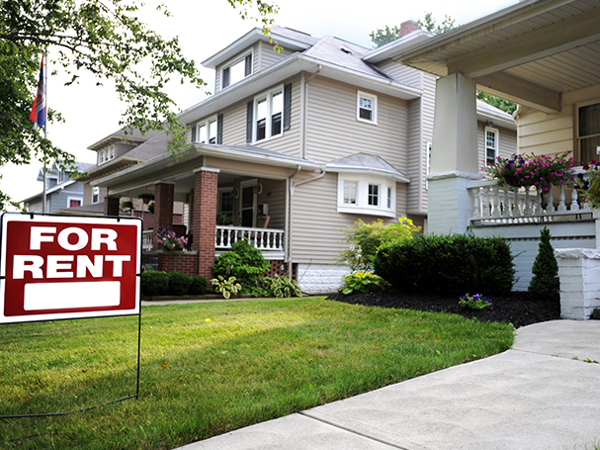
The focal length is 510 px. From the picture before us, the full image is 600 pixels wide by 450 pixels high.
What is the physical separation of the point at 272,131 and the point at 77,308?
14873mm

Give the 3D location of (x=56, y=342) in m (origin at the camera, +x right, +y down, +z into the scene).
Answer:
(-2.72, 1.32, 5.69)

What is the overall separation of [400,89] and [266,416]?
53.7 feet

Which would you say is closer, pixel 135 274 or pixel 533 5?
pixel 135 274

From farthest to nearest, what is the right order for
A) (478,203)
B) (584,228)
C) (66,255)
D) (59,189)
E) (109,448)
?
(59,189) → (478,203) → (584,228) → (66,255) → (109,448)

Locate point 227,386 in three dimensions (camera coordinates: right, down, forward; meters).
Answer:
(-0.52, 1.16, 3.65)

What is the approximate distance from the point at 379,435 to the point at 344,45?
18759 millimetres

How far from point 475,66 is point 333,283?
30.8 ft

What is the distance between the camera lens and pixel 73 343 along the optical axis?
556 centimetres

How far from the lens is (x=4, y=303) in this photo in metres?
3.08

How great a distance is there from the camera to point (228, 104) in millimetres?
19834

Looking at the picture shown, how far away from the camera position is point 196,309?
8.55 m

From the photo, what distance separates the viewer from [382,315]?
6.66 meters

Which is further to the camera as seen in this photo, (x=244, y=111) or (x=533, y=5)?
(x=244, y=111)

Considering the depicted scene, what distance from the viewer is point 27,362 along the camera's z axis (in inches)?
184

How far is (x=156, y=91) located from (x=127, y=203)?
1292 cm

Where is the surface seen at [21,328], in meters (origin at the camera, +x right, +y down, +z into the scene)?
(-3.77, 1.40, 6.88)

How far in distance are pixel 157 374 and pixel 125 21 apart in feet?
22.0

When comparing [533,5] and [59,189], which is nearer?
[533,5]

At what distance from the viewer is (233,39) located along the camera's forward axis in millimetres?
19863

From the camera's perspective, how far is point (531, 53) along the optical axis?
26.9 feet

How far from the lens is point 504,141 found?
70.3ft

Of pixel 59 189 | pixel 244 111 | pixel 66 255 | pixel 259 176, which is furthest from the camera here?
pixel 59 189
